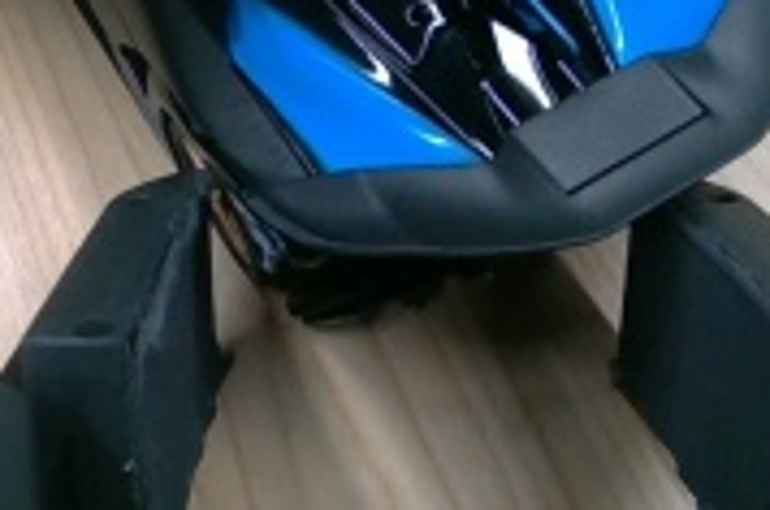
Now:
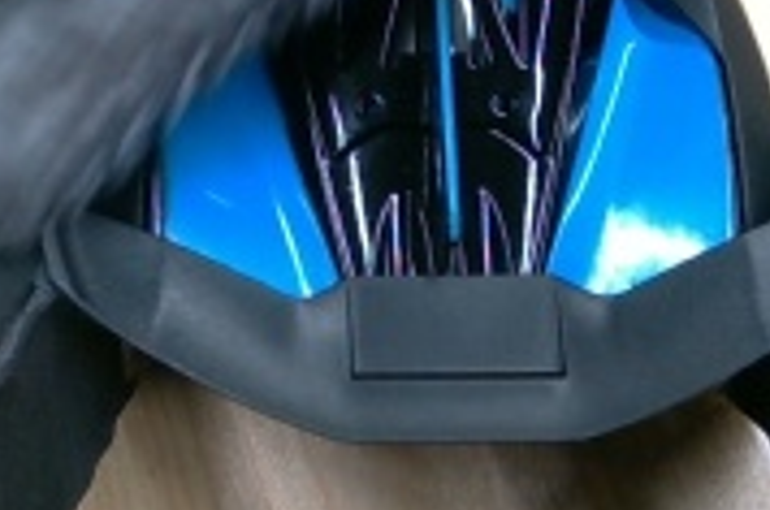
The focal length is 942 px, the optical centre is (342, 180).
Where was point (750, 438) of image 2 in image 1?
hidden
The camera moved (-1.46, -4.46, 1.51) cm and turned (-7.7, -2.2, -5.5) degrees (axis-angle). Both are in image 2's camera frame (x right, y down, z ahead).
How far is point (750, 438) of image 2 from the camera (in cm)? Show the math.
In image 1: hidden, so can't triangulate
Estimated depth ≈ 10.5 cm
